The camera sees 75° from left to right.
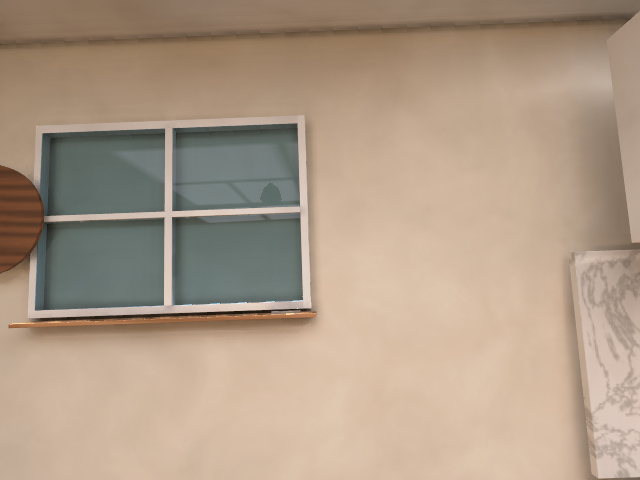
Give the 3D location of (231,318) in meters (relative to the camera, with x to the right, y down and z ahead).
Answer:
(-0.329, 0.292, 1.538)

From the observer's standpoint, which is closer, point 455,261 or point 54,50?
point 455,261

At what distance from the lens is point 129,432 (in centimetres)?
162.1

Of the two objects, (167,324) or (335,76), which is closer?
(167,324)

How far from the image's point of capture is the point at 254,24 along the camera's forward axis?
1.74 m

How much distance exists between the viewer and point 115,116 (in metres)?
1.77

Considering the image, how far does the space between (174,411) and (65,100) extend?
138.7 cm

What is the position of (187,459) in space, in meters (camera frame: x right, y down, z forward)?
(-0.515, 0.853, 1.607)

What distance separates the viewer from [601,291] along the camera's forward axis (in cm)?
156.3

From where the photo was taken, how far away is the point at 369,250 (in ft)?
5.55

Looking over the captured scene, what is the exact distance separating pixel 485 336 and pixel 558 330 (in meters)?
0.29

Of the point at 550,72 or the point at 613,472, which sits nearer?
the point at 613,472

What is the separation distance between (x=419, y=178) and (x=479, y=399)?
0.91 meters

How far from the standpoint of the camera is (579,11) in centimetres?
173.6

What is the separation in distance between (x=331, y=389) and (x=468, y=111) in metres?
1.28

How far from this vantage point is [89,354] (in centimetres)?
165.7

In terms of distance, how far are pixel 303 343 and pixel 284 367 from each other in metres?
0.12

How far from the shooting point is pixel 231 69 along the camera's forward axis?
5.868 ft

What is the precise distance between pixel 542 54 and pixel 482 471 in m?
1.73

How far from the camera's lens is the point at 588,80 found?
176.4cm

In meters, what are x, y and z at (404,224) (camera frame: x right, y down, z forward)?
(0.348, -0.064, 1.702)
